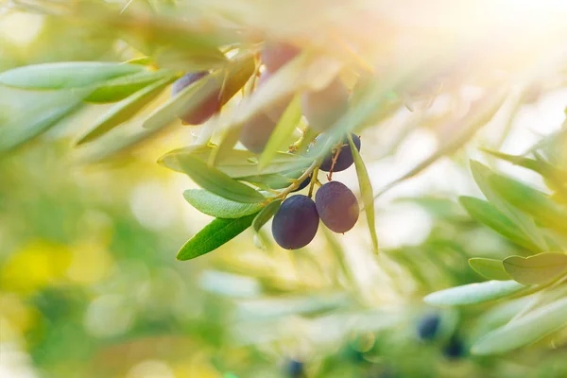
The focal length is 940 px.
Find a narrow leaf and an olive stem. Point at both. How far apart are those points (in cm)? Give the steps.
Narrow leaf: at (235, 161), depth ≈ 36.3 cm
Olive stem: at (298, 180), depth ≈ 38.3 cm
Difference across the image ≈ 2.6 cm
Depth difference = 38.3 − 36.3 = 2.0 cm
Total distance = √(difference across the image² + depth difference²) = √(2.6² + 2.0²) = 3.3 cm
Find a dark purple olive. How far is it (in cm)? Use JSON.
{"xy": [325, 105], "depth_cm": 32.5}
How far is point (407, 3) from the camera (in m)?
0.30
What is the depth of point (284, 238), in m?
0.39
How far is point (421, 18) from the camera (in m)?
0.30
